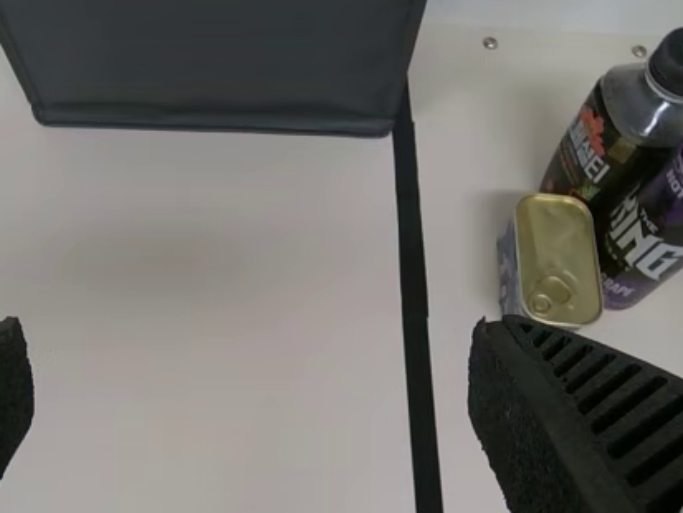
> Give the 3D distance separating point (511, 20) and the bottle at (635, 115). (in inches) Digits only.
9.4
> how far away is point (493, 245) from the camera in this shot
(in inches) Digits only.
20.1
> Using depth, how far is point (493, 245) from point (470, 90) (inches)? Digits only.
6.0
> How far does the bottle at (635, 115) lie from the point of view of this shot (inches)? Digits only.
16.4
> Tell me the distance from the viewpoint to point (19, 196). (in inches) Digits only.
19.1
> Measure point (516, 189) to point (48, 17), straight line. (in inches) Digits only.
14.4
